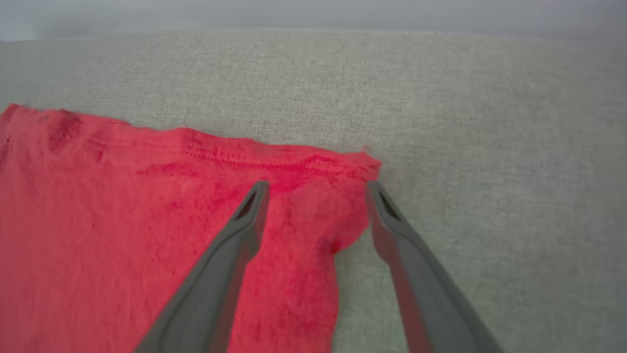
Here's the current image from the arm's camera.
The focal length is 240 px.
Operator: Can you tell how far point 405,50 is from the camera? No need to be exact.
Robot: Looks like 19 centimetres.
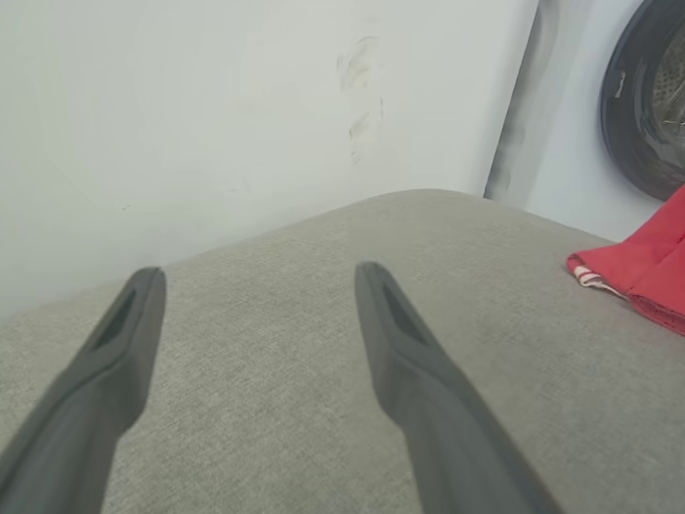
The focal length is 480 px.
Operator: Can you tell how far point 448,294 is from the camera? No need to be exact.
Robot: Looks like 34 centimetres.
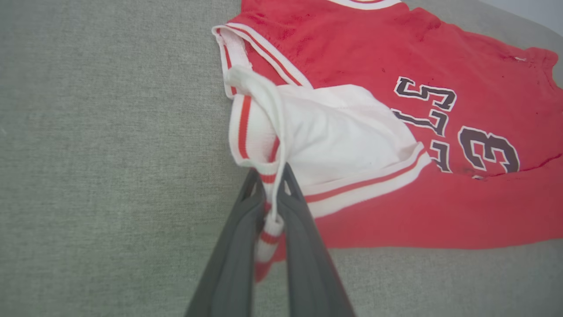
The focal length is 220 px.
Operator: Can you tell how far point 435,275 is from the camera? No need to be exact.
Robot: Looks like 17 centimetres.
